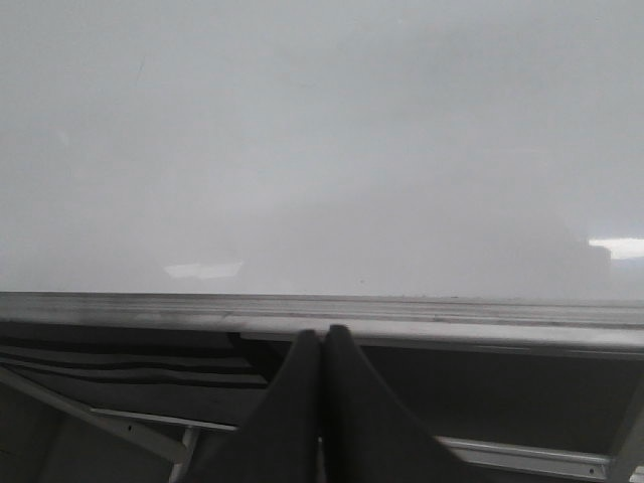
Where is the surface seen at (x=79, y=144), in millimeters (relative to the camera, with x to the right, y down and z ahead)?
(-149, -52, 301)

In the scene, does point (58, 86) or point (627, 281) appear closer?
point (627, 281)

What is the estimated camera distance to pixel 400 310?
0.769ft

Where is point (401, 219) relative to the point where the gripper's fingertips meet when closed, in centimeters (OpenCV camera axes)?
(3.6, -3.7, 11.8)

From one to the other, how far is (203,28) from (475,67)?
0.142m

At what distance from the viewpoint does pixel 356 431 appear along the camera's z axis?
0.237ft

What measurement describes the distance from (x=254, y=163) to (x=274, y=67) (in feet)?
0.162

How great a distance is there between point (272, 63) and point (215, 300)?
0.131m

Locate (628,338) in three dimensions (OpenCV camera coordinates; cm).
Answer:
(11.9, 4.2, 19.5)

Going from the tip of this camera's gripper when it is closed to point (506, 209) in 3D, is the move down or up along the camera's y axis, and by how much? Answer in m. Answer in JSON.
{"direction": "up", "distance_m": 0.041}

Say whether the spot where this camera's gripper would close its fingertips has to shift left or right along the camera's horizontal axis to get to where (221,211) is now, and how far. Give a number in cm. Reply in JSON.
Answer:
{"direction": "left", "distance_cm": 5.8}

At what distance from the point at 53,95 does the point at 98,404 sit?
0.575 meters

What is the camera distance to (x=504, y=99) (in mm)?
212

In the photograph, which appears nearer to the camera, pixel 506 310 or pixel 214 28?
pixel 506 310

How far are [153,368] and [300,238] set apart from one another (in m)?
0.336

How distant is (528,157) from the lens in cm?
21.1

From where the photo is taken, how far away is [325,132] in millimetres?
244

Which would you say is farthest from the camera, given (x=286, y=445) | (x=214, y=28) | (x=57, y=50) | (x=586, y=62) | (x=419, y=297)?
(x=57, y=50)

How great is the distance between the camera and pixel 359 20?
9.09 inches

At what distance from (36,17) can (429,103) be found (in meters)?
0.246

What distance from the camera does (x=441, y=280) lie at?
0.230 meters

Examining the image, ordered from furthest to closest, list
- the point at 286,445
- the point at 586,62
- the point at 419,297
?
the point at 419,297, the point at 586,62, the point at 286,445

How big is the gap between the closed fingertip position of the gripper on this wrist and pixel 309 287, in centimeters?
13.8

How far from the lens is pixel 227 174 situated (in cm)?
26.8

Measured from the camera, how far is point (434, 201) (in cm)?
22.9

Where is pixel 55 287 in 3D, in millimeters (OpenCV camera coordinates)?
(-173, 36, 319)

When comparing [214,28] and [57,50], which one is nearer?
[214,28]
